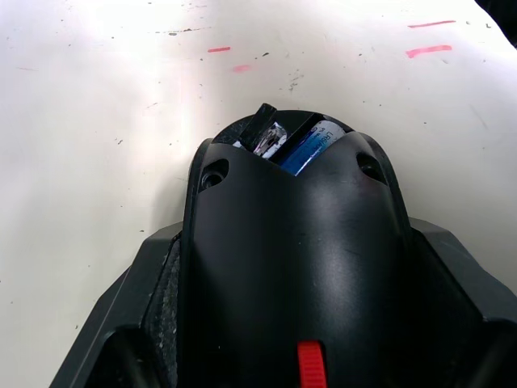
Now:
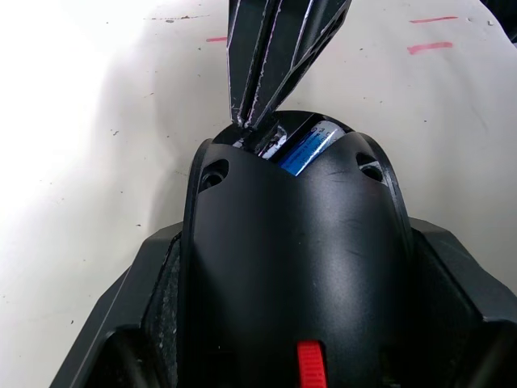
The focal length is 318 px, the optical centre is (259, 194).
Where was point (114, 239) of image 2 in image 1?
[116, 244]
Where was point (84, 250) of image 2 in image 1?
[87, 255]
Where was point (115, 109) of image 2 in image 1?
[120, 119]
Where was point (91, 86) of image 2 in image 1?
[97, 97]
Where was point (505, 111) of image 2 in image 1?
[506, 111]
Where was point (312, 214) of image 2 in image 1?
[308, 214]
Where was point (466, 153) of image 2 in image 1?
[467, 153]
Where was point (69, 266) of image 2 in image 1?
[72, 271]
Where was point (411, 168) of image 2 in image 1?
[411, 169]
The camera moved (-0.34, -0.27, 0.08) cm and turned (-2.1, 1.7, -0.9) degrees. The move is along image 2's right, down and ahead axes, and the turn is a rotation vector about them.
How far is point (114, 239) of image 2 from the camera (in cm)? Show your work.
Same point in image 1: (116, 244)
Lens distortion: small
Corrected for the turn = (116, 244) rotated by (2.1, -1.7, 0.9) degrees = (105, 230)
Disparity in x = 105 − 114 = -9 px, too small to triangulate
Estimated depth ≈ 10.3 cm
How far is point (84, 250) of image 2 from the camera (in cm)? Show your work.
Same point in image 1: (87, 255)
Lens distortion: small
Corrected for the turn = (87, 255) rotated by (2.1, -1.7, 0.9) degrees = (75, 241)
Disparity in x = 75 − 84 = -9 px, too small to triangulate
Estimated depth ≈ 10.2 cm
